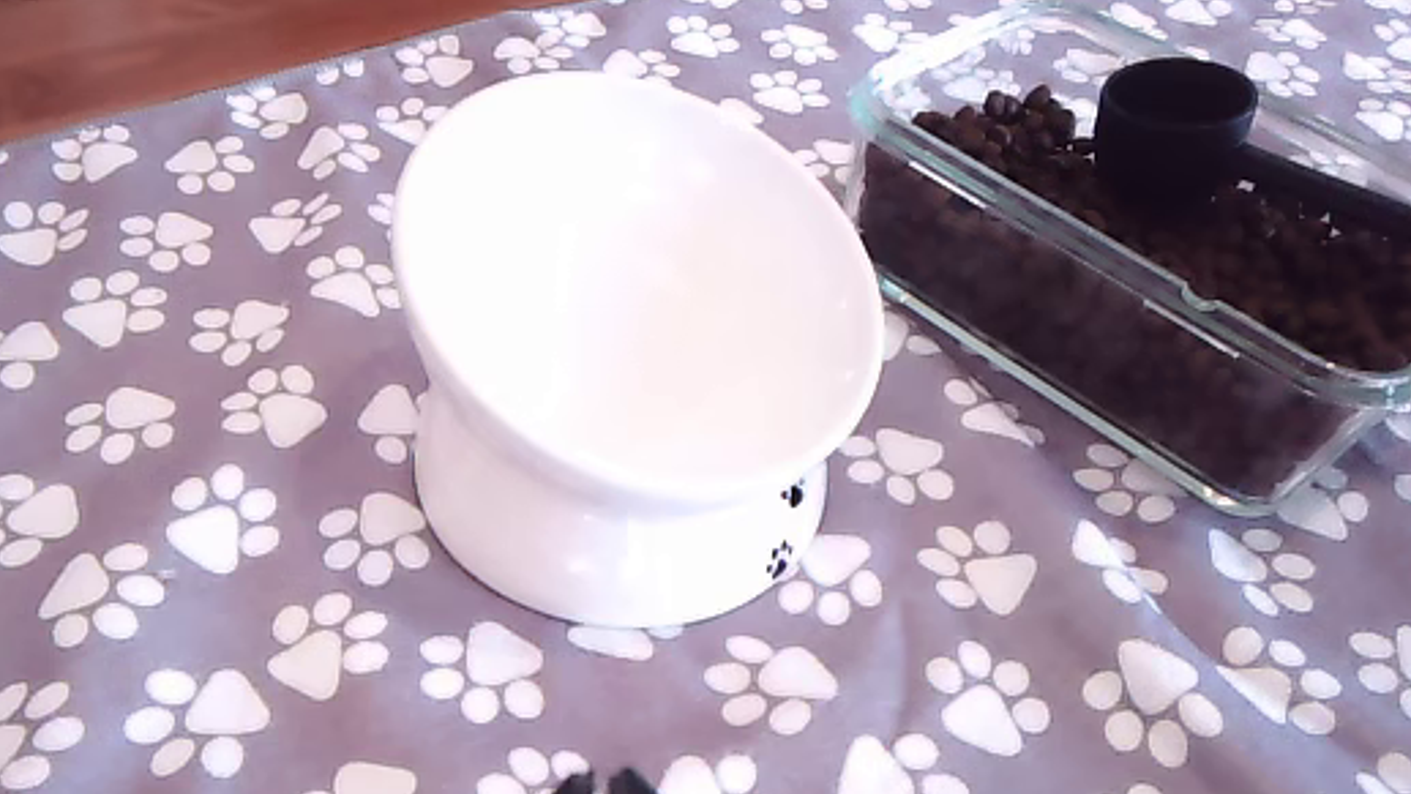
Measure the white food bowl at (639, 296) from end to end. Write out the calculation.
True size ≈ 14.8 cm
Edges: (615, 76), (672, 622)
Apparent size = √((672 − 615)² + (622 − 76)²) = 549 px
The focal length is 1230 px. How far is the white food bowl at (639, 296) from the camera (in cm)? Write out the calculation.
Distance from the camera = focal length × true size / apparent size = 1230 × 14.8 / 549 = 33.2 cm
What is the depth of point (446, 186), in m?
0.305
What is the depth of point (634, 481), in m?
0.278
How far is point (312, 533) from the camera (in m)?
0.338
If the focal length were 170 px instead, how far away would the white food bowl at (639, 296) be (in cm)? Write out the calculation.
Distance from the camera = focal length × true size / apparent size = 170 × 14.8 / 549 = 4.6 cm
